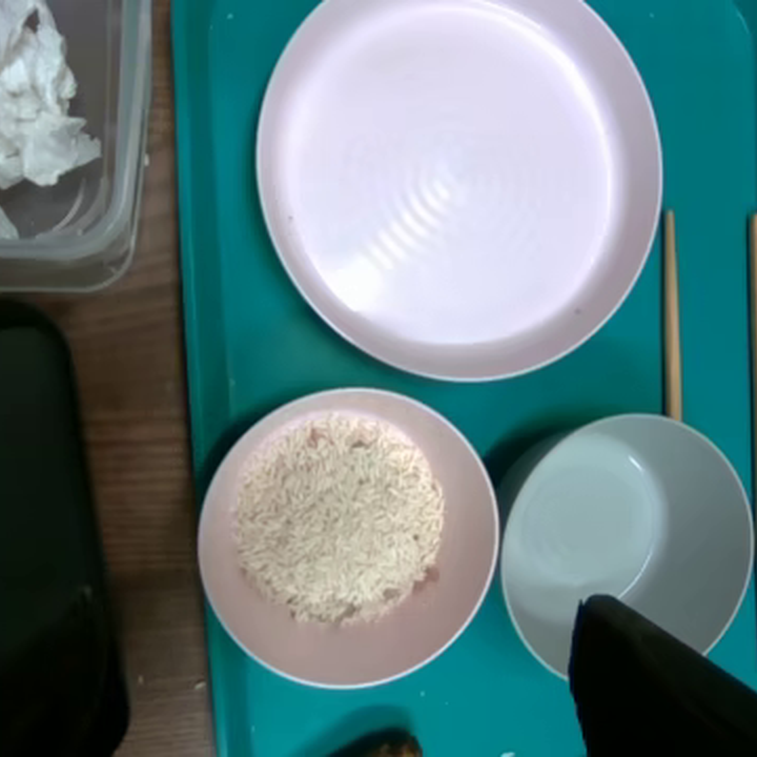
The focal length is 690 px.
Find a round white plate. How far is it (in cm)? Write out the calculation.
Location: (461, 144)
Edge pixels: (261, 190), (659, 190)
Apparent size = 659 − 261 = 398 px
Real size ≈ 18.2 cm
Distance from the camera = focal length × real size / apparent size = 690 × 18.2 / 398 = 31.6 cm
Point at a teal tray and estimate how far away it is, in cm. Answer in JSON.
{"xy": [713, 49], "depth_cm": 33.9}
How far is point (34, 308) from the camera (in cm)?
28.6
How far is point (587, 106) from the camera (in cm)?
31.6
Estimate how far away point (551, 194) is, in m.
0.321
